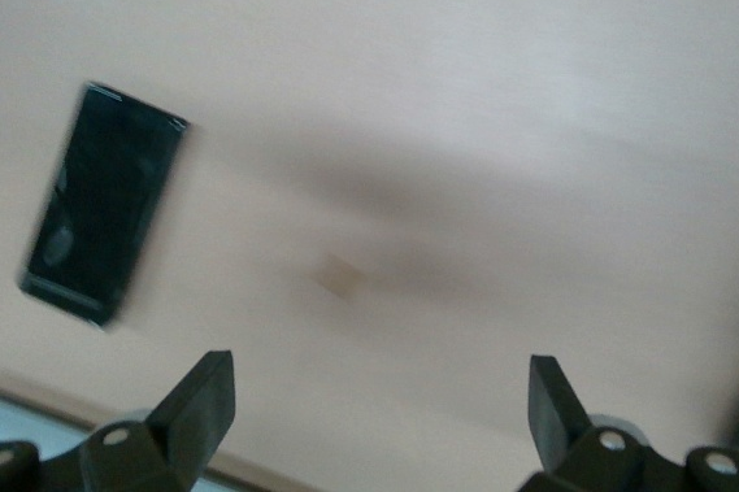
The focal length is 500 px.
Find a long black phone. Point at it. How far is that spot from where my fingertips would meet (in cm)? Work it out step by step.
Where the fingertips would meet: at (385, 365), depth ≈ 16.4 cm
Long black phone: at (111, 177), depth ≈ 33.8 cm
Forward = object depth - fingertip depth = 33.8 - 16.4 = 17.4 cm
Right of the fingertips ≈ -19.8 cm
Down from the fingertips ≈ -6.3 cm
Distance = √(forward² + right² + down²) = √(17.4² + (-19.8)² + (-6.3)²) = 27.1 cm
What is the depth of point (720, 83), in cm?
31.1
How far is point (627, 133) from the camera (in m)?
0.319
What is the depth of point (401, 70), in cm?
32.2
